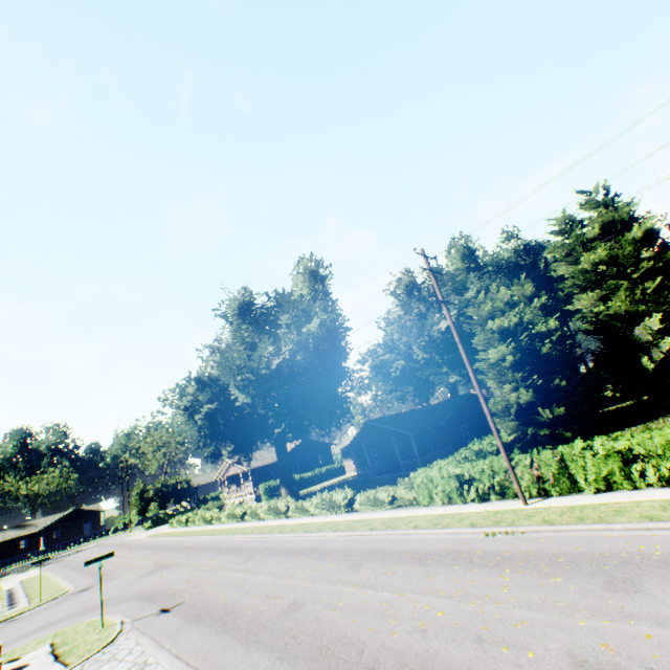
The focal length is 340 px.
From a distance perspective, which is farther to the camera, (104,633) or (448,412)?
(448,412)

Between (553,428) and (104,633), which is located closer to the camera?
(104,633)

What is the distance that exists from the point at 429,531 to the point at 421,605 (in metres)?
5.58

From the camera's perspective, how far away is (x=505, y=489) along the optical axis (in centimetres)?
1429

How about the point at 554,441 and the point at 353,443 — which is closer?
the point at 554,441

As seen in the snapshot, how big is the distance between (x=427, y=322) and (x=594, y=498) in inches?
1280

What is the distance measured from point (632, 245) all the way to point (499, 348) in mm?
25917

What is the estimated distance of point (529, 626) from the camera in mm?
6418

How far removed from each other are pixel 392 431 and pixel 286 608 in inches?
950

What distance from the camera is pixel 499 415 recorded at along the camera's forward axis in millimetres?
26828

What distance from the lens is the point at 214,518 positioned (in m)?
35.4

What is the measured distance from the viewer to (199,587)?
14.9 metres

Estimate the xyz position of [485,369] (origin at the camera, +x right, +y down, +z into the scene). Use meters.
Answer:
(11.47, 2.60, 25.58)

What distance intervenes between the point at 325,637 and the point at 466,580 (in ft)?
12.7

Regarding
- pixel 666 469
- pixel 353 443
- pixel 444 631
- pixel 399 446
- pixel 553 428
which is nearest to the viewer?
pixel 444 631

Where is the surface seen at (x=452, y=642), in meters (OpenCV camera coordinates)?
(2.31, 6.04, 6.58)

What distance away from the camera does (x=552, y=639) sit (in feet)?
19.5

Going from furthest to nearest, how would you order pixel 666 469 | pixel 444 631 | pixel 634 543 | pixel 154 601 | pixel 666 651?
pixel 154 601 → pixel 666 469 → pixel 634 543 → pixel 444 631 → pixel 666 651

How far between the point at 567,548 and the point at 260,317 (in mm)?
28716

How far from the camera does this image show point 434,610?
7832 millimetres

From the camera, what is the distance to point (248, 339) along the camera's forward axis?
35.1m

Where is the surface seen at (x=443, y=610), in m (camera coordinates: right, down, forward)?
(2.50, 6.37, 7.73)

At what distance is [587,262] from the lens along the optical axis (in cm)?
3766
